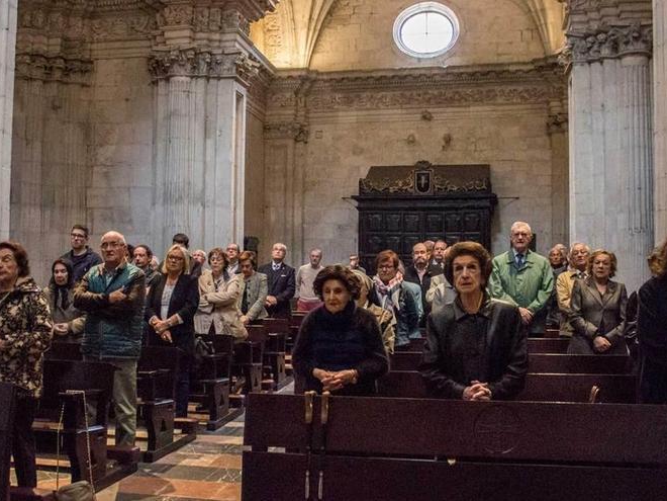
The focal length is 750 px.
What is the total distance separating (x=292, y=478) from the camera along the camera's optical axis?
376 centimetres

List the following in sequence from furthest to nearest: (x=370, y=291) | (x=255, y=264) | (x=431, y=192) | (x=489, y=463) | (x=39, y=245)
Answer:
(x=431, y=192)
(x=39, y=245)
(x=255, y=264)
(x=370, y=291)
(x=489, y=463)

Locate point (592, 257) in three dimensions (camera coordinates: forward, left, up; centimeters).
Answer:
(740, -250, -7)

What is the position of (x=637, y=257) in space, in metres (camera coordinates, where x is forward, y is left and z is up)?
(13.82, -5.47, -0.13)

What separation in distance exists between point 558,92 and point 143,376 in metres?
18.8

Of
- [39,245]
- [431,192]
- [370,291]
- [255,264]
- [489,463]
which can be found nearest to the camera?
[489,463]

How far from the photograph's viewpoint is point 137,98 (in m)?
17.4

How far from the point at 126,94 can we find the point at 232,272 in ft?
27.5

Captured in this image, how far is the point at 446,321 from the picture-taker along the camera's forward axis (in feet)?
14.5

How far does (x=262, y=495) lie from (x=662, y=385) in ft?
8.50

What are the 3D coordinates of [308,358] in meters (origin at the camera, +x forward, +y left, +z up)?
(4.80, 0.16, -0.69)

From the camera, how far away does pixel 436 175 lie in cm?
2295

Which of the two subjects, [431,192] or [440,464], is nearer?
[440,464]

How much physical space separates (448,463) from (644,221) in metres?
11.7

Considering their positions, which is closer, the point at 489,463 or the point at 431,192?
the point at 489,463

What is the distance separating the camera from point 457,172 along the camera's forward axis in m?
23.2

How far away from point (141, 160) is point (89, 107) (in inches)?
70.7

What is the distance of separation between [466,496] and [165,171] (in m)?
14.2

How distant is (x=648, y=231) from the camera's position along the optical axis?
1397 centimetres

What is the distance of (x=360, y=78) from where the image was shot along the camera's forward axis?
78.7ft

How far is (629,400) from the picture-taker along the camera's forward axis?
585cm

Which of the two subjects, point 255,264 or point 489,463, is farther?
point 255,264

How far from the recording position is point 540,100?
2327 cm
